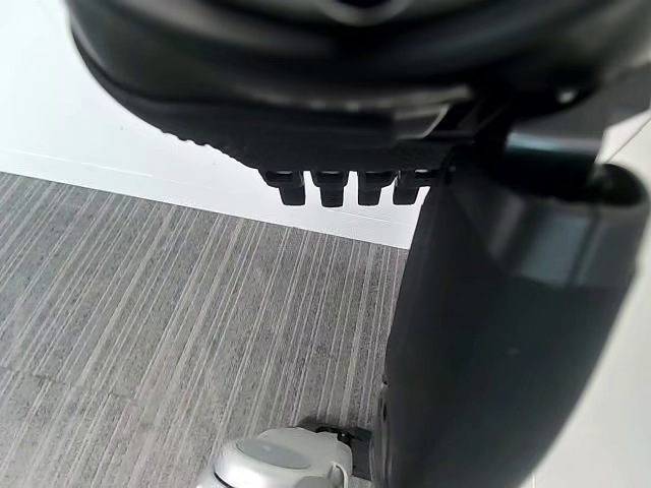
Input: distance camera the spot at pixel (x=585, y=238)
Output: 4.1 centimetres
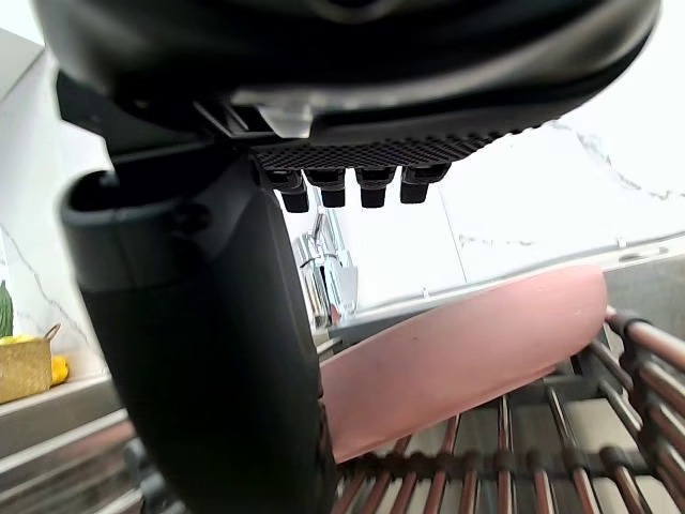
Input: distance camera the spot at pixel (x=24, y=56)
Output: 81.3 centimetres
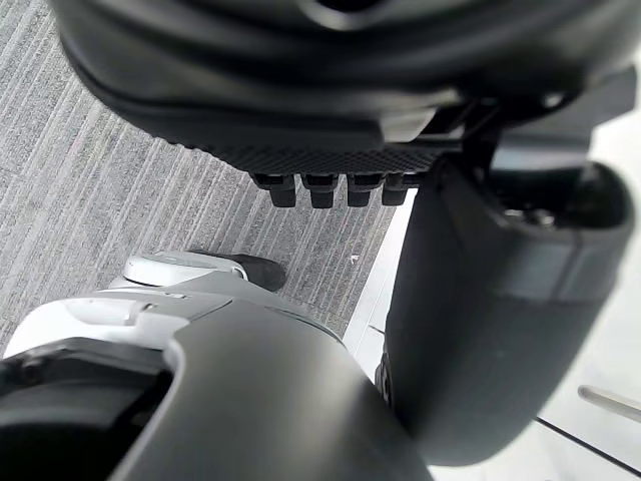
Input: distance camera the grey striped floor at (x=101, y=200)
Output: 53.4 centimetres
